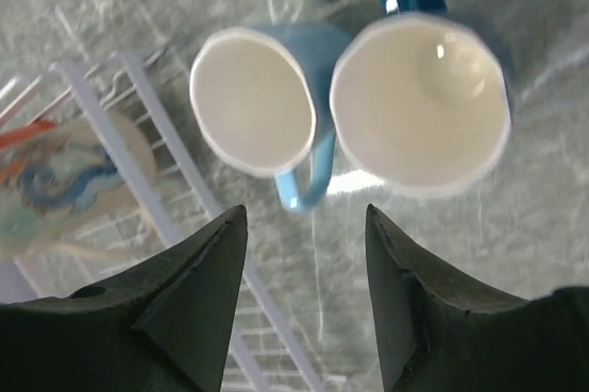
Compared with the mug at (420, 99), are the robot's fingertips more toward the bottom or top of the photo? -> bottom
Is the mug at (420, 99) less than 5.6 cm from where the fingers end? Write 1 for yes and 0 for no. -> 0
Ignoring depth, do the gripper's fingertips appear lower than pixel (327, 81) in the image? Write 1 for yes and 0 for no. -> 1
